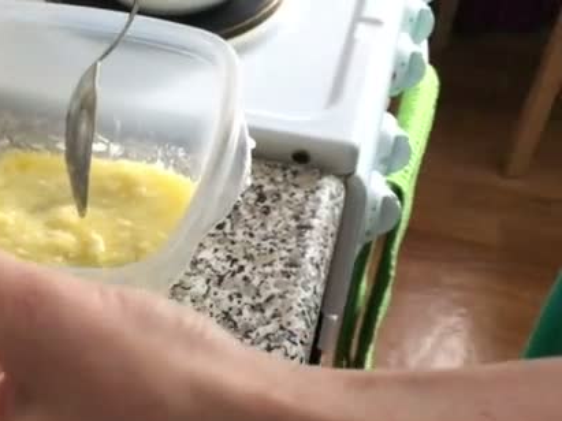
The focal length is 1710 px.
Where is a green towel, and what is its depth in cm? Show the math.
Location: (393, 241)
Edges: (352, 364), (434, 69)
Size in the image = sqrt((434 - 352)^2 + (364 - 69)^2) = 306 px
Physical size ≈ 25.9 cm
Distance = focal length * physical size / size in the image = 1710 * 25.9 / 306 = 144.7 cm
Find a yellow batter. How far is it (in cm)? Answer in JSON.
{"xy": [54, 220], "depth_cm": 106.0}
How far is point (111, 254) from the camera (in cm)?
103.9
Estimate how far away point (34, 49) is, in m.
1.187
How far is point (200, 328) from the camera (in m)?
0.801
